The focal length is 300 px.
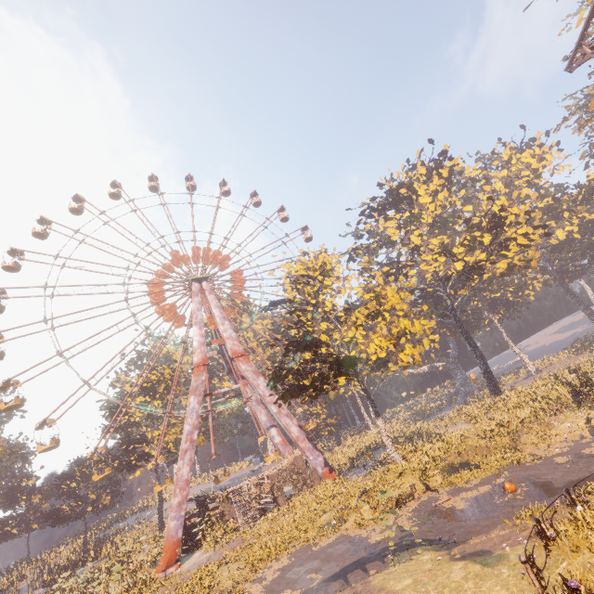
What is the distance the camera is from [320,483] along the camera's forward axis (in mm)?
30656

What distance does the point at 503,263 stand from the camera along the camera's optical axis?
31016mm

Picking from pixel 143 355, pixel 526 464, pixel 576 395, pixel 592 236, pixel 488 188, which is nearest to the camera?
pixel 526 464

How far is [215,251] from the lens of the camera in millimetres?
43031

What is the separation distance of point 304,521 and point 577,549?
58.1 ft

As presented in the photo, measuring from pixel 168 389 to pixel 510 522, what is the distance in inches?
1568

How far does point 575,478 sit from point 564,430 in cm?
758

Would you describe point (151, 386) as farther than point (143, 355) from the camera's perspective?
No

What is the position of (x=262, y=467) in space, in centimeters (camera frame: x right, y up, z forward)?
(-706, -3457, 6028)

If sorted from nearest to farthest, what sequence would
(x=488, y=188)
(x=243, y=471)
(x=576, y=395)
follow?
(x=576, y=395) → (x=488, y=188) → (x=243, y=471)

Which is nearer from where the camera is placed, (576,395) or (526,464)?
(526,464)

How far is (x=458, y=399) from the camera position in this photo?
5978 cm

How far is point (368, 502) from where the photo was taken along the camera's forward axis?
17734 mm

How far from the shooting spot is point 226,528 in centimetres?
2395

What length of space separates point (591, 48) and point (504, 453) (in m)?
23.4

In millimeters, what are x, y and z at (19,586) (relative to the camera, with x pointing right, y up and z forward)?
(-32794, -34222, 35156)

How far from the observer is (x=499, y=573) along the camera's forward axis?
8375 mm

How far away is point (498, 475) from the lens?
16.7 meters

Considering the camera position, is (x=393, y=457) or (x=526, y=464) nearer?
(x=526, y=464)

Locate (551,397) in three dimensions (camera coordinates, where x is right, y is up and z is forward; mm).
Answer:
(19167, -7576, 22344)

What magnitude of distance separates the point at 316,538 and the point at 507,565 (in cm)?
1311

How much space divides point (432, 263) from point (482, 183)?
104 feet

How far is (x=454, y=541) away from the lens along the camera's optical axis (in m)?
11.5
